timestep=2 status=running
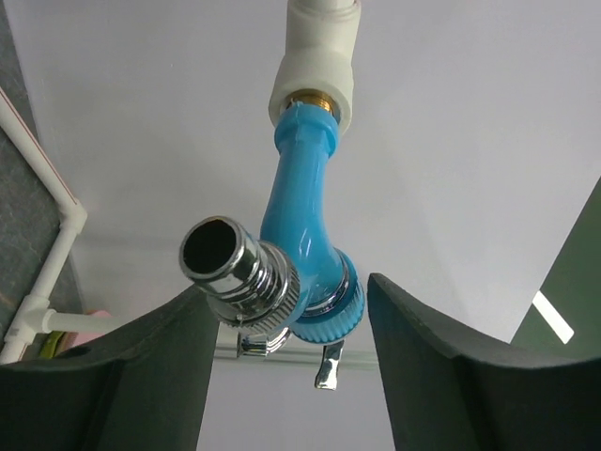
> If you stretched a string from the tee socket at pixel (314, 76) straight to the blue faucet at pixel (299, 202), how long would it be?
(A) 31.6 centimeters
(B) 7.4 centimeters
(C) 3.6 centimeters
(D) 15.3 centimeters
B
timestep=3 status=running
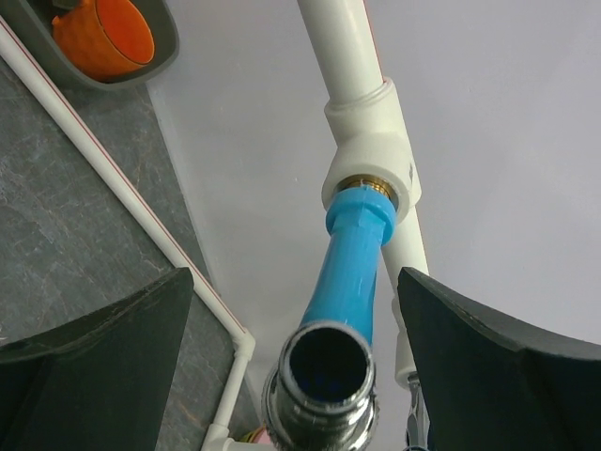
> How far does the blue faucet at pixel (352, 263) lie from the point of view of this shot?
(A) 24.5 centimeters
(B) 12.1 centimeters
B
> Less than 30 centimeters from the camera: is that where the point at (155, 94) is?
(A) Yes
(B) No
B
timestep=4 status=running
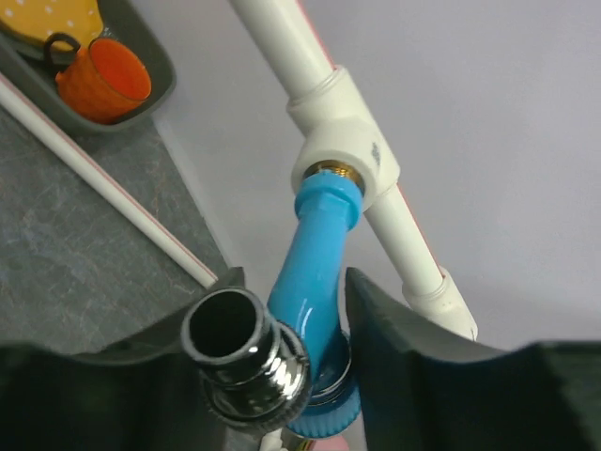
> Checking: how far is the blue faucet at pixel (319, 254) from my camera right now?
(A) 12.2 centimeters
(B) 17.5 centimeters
A
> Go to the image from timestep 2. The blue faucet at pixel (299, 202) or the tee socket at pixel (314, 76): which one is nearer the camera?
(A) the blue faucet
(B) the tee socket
A
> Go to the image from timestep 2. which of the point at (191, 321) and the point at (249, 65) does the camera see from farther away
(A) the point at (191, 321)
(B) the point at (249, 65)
B
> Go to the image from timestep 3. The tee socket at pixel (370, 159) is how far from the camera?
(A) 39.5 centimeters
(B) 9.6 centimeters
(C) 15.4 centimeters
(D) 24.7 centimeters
C
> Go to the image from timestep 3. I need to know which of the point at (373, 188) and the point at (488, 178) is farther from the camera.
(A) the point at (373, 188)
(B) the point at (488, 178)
B
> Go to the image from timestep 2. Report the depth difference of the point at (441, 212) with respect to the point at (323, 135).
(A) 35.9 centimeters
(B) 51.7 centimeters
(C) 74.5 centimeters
B
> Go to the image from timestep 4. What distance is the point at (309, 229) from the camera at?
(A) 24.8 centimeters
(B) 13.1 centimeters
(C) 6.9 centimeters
B
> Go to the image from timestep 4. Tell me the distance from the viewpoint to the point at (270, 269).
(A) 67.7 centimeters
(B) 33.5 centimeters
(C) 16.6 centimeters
A
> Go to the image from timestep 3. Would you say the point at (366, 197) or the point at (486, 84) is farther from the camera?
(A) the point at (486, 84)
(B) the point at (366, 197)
A
